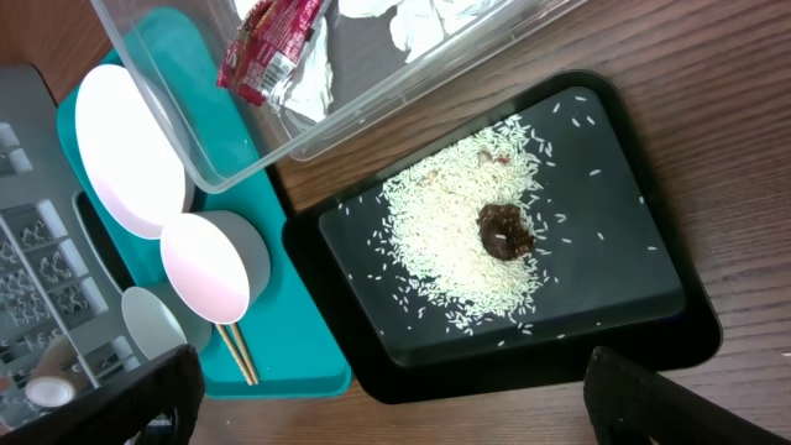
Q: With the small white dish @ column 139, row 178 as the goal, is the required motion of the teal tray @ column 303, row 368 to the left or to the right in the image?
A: left
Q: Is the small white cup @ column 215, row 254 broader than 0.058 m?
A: yep
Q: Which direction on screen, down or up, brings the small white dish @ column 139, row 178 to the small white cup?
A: down
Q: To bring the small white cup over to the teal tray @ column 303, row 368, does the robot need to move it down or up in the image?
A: down
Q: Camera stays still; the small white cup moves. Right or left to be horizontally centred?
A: right
